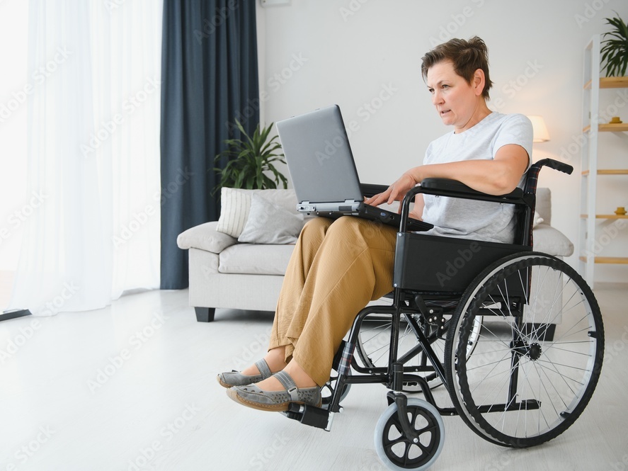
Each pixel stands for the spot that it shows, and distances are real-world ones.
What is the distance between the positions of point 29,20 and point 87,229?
1.10 metres

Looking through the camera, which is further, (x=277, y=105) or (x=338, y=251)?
(x=277, y=105)

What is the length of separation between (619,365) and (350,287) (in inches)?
55.0

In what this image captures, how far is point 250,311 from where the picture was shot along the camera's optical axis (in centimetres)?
327

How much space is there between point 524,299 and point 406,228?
0.35 metres

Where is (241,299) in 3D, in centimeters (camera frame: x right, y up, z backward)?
(-36, -32, -285)

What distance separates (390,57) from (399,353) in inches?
119

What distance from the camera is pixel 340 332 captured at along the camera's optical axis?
1.29 m

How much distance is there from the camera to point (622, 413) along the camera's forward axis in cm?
165

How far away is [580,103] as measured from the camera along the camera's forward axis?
4367mm

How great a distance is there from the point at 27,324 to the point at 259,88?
282 cm

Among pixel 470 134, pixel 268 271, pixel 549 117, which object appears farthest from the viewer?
pixel 549 117

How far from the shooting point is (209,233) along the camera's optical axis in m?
2.90

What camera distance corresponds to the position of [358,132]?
474 centimetres

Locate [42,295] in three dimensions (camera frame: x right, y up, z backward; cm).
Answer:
(-141, -31, -298)

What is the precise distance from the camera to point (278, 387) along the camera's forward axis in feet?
4.16

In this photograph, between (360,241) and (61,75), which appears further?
(61,75)

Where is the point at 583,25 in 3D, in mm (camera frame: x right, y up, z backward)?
(2009, 1565, -4336)

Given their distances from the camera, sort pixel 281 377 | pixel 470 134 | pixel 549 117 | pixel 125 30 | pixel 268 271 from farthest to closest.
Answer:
pixel 549 117
pixel 125 30
pixel 268 271
pixel 470 134
pixel 281 377

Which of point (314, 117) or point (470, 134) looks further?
point (470, 134)

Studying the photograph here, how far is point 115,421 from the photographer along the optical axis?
61.2 inches

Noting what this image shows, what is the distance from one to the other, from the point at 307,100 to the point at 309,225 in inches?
139

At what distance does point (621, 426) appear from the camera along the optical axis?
61.6 inches
